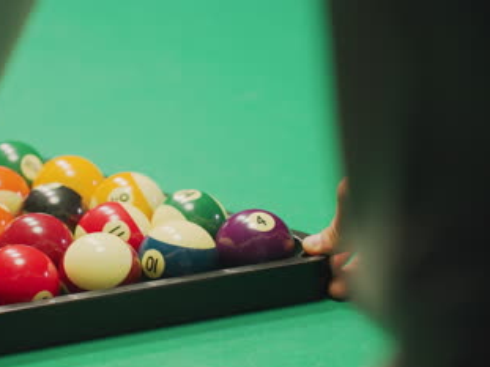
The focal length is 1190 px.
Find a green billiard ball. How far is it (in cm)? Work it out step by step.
Location: (191, 210)
Opposite edges: (158, 207), (226, 213)
Size in the image = sqrt((226 - 158)^2 + (213 - 207)^2) = 68 px
True size: about 5.2 cm
Distance = focal length * true size / size in the image = 1190 * 5.2 / 68 = 91.0 cm
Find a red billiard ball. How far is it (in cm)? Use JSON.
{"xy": [16, 276], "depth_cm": 80.9}
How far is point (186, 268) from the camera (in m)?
0.843
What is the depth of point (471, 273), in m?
0.441
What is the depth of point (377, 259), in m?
0.455
